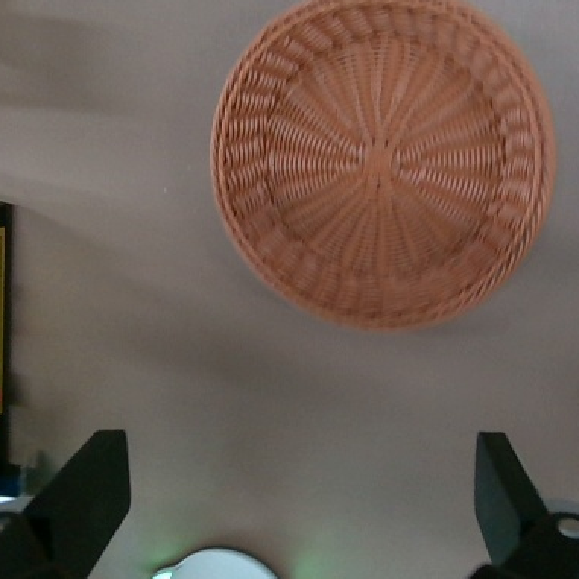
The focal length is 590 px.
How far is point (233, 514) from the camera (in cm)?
68.8
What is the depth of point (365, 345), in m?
0.60
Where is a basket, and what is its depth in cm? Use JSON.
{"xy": [380, 155], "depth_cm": 53.7}
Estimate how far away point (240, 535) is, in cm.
69.4
